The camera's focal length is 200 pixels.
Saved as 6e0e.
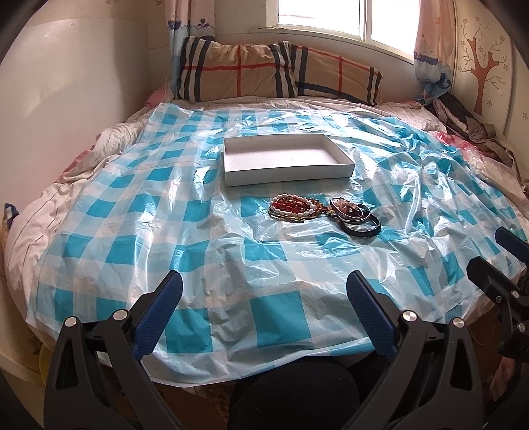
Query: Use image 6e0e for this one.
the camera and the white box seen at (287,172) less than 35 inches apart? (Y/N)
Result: Y
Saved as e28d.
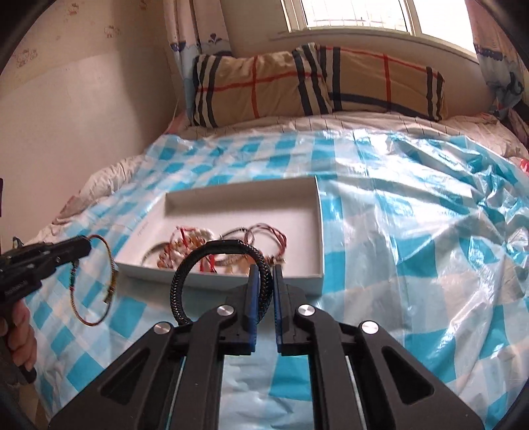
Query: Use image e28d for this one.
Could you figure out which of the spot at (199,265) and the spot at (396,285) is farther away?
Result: The spot at (199,265), by depth.
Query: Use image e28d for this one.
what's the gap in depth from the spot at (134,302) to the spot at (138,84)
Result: That's about 20.7 inches.
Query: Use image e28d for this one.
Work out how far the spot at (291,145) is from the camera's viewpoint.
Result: It's roughly 21.4 inches from the lens.
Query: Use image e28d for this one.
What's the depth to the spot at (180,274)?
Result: Estimated at 5.6 inches.
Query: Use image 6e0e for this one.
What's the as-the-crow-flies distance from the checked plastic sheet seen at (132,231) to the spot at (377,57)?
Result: Straight line: 61.2 inches.
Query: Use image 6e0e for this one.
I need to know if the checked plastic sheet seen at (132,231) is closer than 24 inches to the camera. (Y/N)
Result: Y
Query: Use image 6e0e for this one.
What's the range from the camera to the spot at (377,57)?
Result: That's 34.4 inches.
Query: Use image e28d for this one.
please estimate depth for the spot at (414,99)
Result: 21.7 inches or so.
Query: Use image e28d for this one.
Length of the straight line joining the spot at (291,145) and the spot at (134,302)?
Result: About 20.6 inches, straight-line.
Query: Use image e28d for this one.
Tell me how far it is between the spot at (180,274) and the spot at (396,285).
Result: About 7.1 inches, straight-line.
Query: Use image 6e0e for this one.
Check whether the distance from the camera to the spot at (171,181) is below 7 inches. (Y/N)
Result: N
